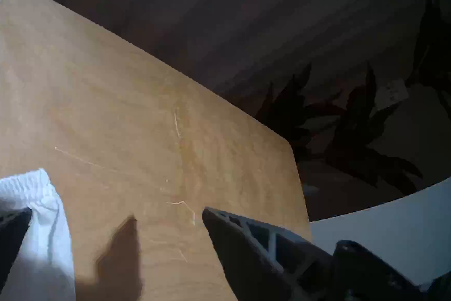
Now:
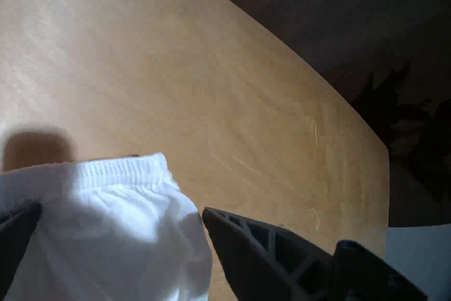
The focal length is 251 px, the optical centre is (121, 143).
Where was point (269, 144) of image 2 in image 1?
[108, 135]
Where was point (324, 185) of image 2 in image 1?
[196, 177]
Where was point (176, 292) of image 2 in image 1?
out of view
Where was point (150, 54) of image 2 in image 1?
out of view
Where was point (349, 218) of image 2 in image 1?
[243, 210]
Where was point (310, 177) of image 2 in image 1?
[174, 169]
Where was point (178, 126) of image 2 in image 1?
out of view
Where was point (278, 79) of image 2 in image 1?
[121, 74]
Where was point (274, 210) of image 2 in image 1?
[121, 204]
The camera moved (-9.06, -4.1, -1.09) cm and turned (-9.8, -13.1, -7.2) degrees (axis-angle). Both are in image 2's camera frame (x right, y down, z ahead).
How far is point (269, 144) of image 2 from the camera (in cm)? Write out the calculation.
Match in image 1: (108, 135)
Lens distortion: too large to triangulate
Estimated depth ≈ 21.3 cm
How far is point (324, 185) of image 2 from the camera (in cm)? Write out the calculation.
Match in image 1: (196, 177)
Lens distortion: too large to triangulate
Estimated depth ≈ 25.1 cm
